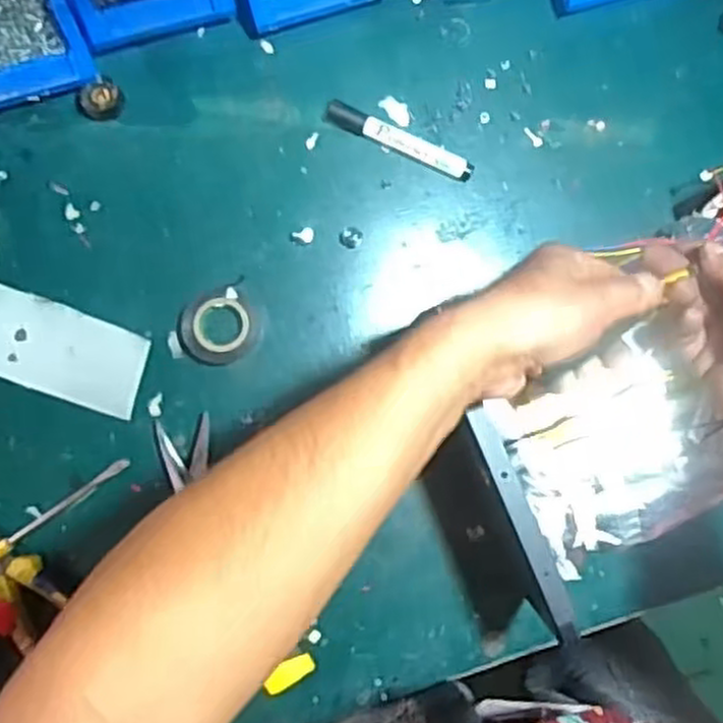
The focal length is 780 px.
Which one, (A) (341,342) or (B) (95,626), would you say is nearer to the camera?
(B) (95,626)

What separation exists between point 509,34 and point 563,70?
0.184 feet

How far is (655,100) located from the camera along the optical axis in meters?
0.647

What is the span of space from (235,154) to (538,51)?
0.272 m

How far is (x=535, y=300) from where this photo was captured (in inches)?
16.05

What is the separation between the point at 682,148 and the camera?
649mm

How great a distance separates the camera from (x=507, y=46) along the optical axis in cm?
63.8

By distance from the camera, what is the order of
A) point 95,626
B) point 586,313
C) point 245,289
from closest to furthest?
point 95,626 < point 586,313 < point 245,289

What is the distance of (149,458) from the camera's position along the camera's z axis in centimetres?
62.8

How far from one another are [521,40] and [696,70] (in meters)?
0.160

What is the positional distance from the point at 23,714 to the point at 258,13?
501 mm

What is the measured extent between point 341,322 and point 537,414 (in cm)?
18.1

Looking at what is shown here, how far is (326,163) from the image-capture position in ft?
2.074

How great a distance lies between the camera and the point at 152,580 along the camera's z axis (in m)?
0.308

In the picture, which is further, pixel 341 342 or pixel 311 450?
pixel 341 342

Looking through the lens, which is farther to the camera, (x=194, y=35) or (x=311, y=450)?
(x=194, y=35)

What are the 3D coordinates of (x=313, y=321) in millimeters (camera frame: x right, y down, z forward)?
(-38, -33, 632)

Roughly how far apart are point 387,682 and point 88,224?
42.9cm

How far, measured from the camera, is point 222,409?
2.037 feet

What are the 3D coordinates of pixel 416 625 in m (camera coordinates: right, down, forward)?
(0.045, 0.205, 0.633)

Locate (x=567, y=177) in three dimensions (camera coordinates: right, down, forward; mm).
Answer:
(177, -157, 643)

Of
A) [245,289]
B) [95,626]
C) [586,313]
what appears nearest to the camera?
[95,626]

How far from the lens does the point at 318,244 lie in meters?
0.630
